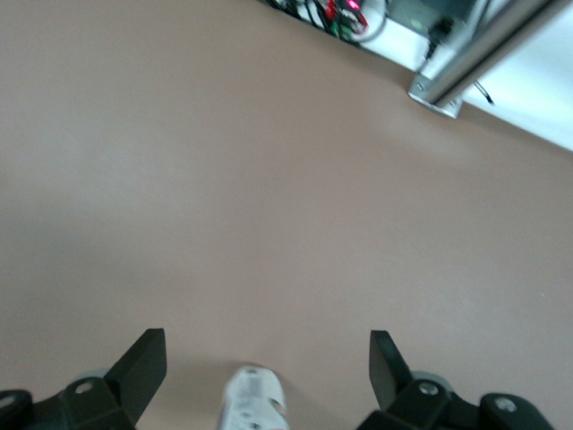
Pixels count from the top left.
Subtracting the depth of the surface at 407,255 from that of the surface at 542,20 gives -20.8cm.
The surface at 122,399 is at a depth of 11.4cm.
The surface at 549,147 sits 54.7cm from the camera.
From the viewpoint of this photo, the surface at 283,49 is 53.1cm away.
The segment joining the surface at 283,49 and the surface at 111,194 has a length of 33.4cm.
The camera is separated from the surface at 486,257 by 52.1cm.
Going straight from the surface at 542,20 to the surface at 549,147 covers 31.6cm.
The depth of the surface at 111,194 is 48.7cm.
